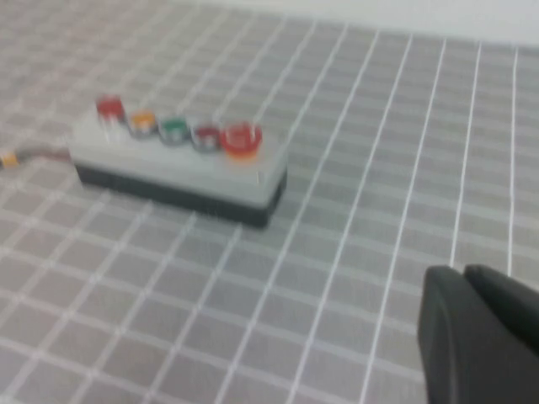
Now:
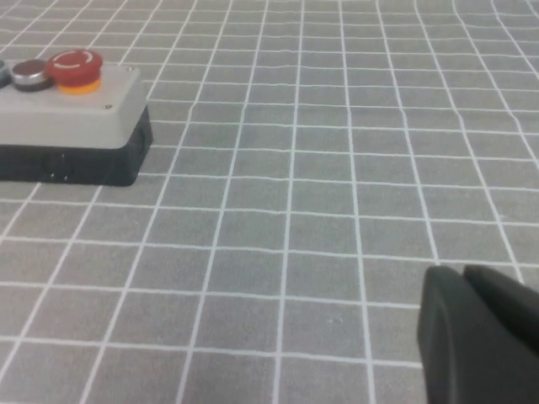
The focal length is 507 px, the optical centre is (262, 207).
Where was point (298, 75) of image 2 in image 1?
[421, 141]
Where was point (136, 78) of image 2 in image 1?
[284, 149]
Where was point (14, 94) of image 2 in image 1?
[191, 152]
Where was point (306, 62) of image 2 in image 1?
[431, 128]
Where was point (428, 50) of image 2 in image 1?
out of view
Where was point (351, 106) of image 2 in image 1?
[464, 184]
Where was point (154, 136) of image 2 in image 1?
[287, 184]
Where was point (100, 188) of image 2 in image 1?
[239, 225]
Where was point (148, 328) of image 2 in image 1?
[266, 360]
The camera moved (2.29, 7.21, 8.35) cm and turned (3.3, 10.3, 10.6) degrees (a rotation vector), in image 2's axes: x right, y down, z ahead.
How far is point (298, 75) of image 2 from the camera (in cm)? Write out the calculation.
Match in image 1: (421, 141)
Lens distortion: small
Corrected for the turn = (421, 141) rotated by (-3.3, -10.3, -10.6) degrees = (314, 154)
Shift in y = 154 - 75 = 79 px
Pixels from centre = 154 - 207 = -53 px
Depth = (focal length * move down - pixels from centre * move ahead) / shift = (507 * 7.21 - (-53) * 8.35) / 79 = (3655.47 - (-442.55)) / 79 = 4098.02 / 79 = 51.9 cm
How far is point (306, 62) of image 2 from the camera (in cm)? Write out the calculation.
Match in image 1: (431, 128)
Lens distortion: small
Corrected for the turn = (431, 128) rotated by (-3.3, -10.3, -10.6) degrees = (320, 140)
Shift in y = 140 - 62 = 78 px
Pixels from centre = 140 - 207 = -67 px
Depth = (focal length * move down - pixels from centre * move ahead) / shift = (507 * 7.21 - (-67) * 8.35) / 78 = (3655.47 - (-559.45)) / 78 = 4214.92 / 78 = 54.0 cm
